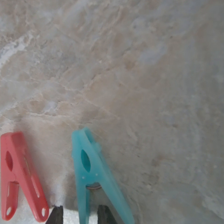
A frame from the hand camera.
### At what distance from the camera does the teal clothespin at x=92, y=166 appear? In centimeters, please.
Approximately 8.1 cm

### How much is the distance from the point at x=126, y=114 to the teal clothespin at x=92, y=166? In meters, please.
Approximately 0.033 m

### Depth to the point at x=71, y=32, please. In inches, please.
Approximately 3.5 in

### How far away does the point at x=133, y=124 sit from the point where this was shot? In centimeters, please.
Approximately 9.1 cm

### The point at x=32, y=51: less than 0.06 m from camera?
No

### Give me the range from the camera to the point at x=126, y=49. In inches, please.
Approximately 3.5 in

